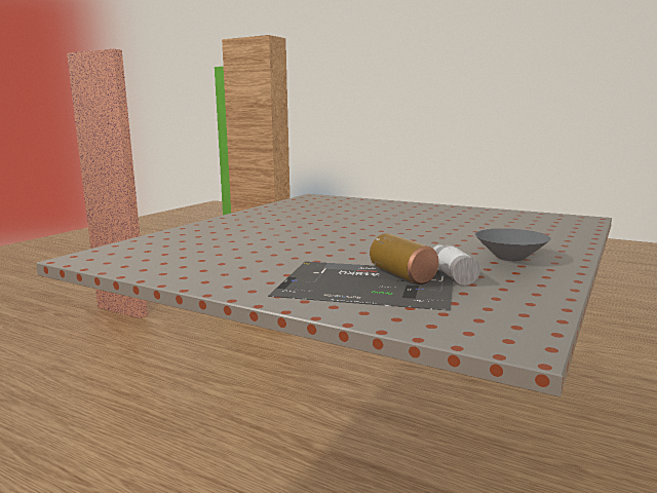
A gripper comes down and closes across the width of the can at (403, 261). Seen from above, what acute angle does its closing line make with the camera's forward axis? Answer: 61 degrees.
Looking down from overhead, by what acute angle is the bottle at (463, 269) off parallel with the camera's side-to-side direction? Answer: 81 degrees.
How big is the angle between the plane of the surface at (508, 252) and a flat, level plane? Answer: 44 degrees.
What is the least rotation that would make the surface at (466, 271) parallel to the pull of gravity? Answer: 0 degrees.
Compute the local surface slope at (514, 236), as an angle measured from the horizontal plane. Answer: 45 degrees.
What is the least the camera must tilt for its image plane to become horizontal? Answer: 76 degrees.
